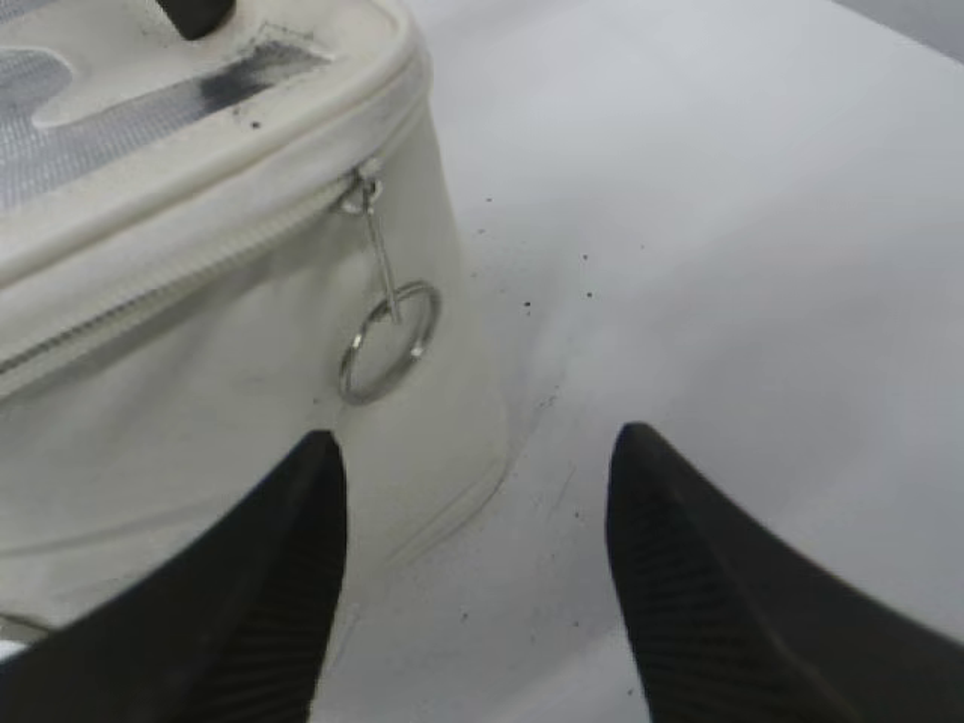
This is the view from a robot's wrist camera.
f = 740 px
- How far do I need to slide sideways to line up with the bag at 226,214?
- Left by 38 mm
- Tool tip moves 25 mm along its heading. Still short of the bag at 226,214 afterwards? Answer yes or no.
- No
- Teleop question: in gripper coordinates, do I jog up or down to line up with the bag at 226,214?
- Up
